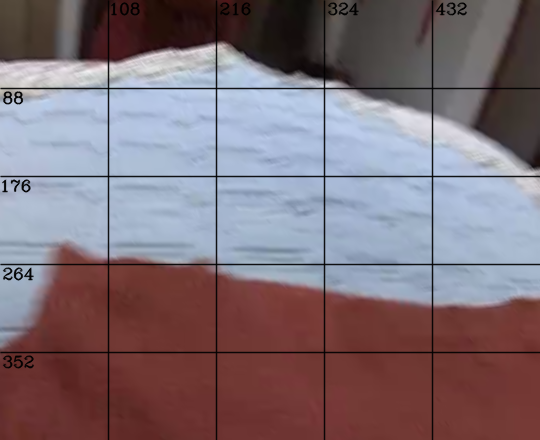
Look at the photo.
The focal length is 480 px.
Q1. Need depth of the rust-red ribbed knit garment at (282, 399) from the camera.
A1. Roughly 160 mm

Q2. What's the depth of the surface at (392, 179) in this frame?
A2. Roughly 394 mm

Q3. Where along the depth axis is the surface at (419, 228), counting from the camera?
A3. Roughly 332 mm

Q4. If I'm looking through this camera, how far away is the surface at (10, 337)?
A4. Roughly 170 mm

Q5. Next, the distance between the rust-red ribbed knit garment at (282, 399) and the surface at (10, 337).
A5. Roughly 111 mm

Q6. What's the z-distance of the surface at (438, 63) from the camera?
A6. Roughly 2434 mm

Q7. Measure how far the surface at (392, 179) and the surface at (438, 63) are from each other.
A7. Roughly 2352 mm

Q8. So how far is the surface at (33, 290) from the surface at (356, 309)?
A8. Roughly 148 mm

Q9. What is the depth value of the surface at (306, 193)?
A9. Roughly 329 mm

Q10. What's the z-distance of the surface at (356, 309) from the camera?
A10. Roughly 220 mm

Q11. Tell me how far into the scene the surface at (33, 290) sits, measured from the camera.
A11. Roughly 196 mm

